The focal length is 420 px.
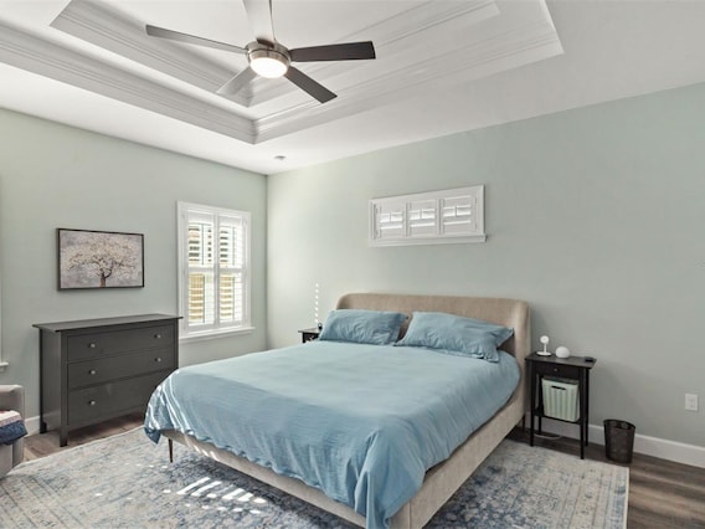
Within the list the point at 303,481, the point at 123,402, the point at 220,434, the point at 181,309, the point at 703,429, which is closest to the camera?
the point at 303,481

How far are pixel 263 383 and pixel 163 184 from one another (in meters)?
3.00

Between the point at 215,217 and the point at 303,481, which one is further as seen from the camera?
the point at 215,217

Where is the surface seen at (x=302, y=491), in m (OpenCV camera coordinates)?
(-0.26, 1.16, 2.13)

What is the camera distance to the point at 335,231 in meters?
5.10

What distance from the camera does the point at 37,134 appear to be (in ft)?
11.9

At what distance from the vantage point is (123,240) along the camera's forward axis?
419 centimetres

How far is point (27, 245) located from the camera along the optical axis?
355cm

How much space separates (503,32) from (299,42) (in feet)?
4.53

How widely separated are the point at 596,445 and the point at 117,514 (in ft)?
11.2

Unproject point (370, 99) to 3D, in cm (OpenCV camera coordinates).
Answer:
(15, -136, 346)

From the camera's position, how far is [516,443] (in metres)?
3.35

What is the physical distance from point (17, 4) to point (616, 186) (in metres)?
4.23

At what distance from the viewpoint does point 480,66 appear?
287 cm

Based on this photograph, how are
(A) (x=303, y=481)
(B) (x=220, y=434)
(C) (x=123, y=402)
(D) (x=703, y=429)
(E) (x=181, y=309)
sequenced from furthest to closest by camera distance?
1. (E) (x=181, y=309)
2. (C) (x=123, y=402)
3. (D) (x=703, y=429)
4. (B) (x=220, y=434)
5. (A) (x=303, y=481)

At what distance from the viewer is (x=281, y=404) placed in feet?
7.42

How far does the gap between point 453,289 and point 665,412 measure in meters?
1.88

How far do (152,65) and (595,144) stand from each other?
11.5 feet

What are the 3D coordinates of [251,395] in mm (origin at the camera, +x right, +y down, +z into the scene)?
(-585, 757, 2401)

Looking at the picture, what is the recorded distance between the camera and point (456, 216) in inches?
163

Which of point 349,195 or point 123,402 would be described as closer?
point 123,402

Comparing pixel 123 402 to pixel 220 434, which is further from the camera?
pixel 123 402

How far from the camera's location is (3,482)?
8.84 feet
